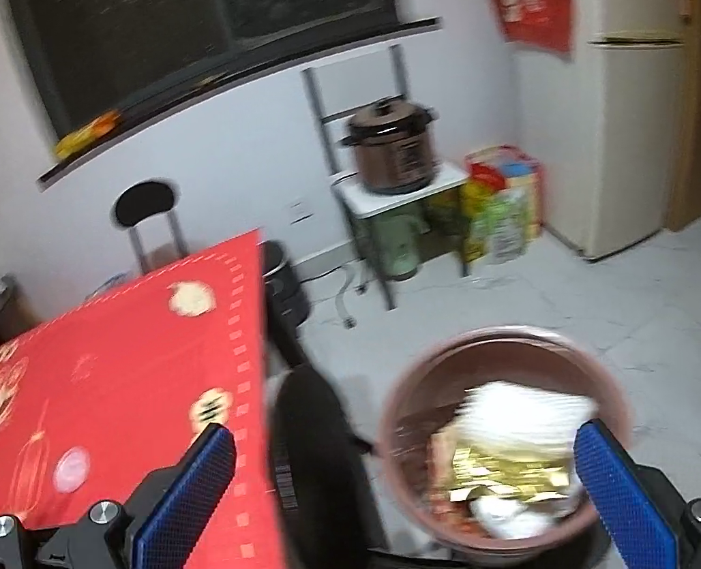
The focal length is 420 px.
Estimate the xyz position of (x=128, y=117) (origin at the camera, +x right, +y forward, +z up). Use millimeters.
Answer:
(-816, 1279, 602)

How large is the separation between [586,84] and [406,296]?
3.314 ft

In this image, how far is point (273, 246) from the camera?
5.175ft

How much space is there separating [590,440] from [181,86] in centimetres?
159.9

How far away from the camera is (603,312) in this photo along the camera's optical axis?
1.259 metres

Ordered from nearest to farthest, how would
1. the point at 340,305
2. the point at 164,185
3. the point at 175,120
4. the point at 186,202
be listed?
the point at 164,185
the point at 175,120
the point at 186,202
the point at 340,305

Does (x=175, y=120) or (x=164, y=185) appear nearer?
(x=164, y=185)

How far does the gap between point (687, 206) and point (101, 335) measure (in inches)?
81.76

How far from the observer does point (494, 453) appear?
37.2 cm

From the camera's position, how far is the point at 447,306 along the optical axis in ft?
4.893

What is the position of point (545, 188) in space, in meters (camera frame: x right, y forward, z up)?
(0.788, 1.558, 0.405)

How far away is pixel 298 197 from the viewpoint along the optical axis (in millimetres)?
1631

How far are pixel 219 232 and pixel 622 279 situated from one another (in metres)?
1.573

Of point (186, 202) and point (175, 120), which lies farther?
point (186, 202)

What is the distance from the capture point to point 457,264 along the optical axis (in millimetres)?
1654

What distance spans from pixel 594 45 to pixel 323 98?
3.090ft

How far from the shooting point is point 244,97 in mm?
1336

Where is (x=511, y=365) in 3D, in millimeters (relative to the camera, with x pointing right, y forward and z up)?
(192, 468, -97)

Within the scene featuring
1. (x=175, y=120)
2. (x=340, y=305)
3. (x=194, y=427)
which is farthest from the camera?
(x=340, y=305)

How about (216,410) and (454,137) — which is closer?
(216,410)

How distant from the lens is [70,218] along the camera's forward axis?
132.0 centimetres

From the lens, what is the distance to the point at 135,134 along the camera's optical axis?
1.266 meters

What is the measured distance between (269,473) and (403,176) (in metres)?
1.070
